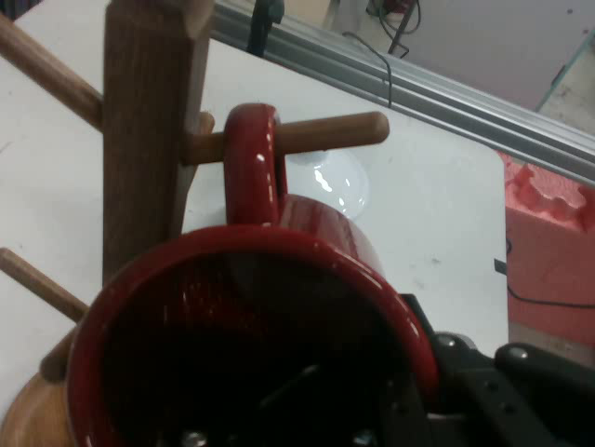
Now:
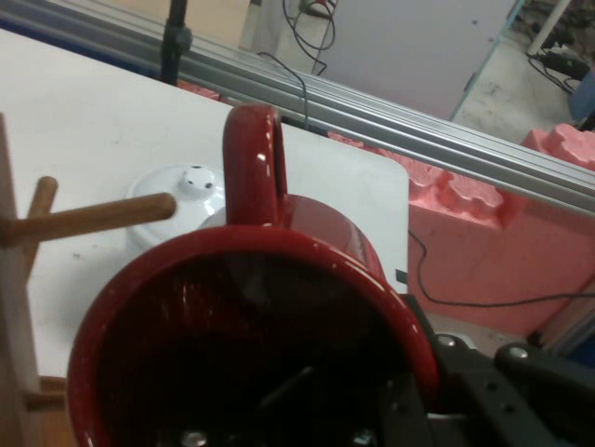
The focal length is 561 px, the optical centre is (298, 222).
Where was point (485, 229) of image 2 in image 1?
[565, 231]
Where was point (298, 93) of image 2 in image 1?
[383, 76]
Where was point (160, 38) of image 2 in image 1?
[248, 13]
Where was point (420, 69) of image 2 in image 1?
[507, 58]
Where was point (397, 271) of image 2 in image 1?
[496, 261]
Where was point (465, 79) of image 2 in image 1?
[554, 71]
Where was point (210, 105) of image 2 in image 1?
[299, 80]
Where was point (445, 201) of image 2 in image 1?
[524, 199]
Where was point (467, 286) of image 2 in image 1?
[537, 291]
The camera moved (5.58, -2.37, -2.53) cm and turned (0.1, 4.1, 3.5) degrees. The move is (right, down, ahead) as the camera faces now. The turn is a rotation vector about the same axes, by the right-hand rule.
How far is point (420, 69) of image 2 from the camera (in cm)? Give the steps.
In image 1: (507, 58)
Lens distortion: small
Corrected for the turn = (507, 58) rotated by (-0.1, -4.1, -3.5) degrees = (452, 52)
Parallax in x = 452 - 420 = 32 px
Pixels from centre = 452 - 298 = 154 px
Depth = (focal length * move right - pixels from centre * move ahead) / parallax = (561 * 5.58 - 154 * (-2.53)) / 32 = (3130.38 - (-389.62)) / 32 = 3520 / 32 = 110.0 cm
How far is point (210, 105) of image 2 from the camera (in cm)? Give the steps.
In image 1: (299, 80)
Lens distortion: small
Corrected for the turn = (299, 80) rotated by (-0.1, -4.1, -3.5) degrees = (250, 82)
Parallax in x = 250 - 210 = 40 px
Pixels from centre = 250 - 298 = -48 px
Depth = (focal length * move right - pixels from centre * move ahead) / parallax = (561 * 5.58 - (-48) * (-2.53)) / 40 = (3130.38 - 121.44) / 40 = 3008.94 / 40 = 75.2 cm
